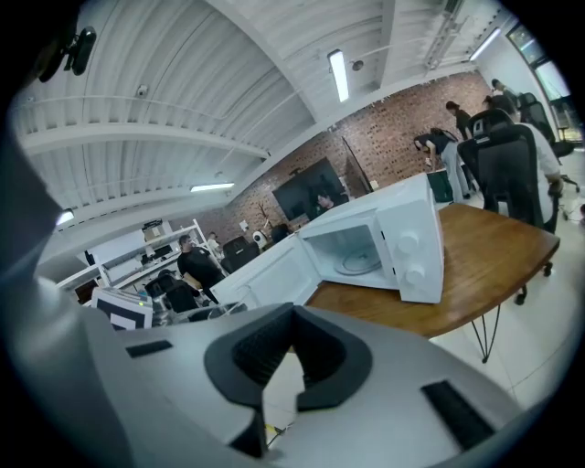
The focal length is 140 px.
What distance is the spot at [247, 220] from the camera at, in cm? about 420.7cm
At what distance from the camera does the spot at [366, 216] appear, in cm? about 28.9cm
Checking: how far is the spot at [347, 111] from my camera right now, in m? about 2.458m
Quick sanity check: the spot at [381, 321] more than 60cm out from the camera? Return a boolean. false
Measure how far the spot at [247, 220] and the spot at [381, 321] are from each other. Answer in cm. about 430.6cm
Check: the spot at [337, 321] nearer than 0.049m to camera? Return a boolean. false
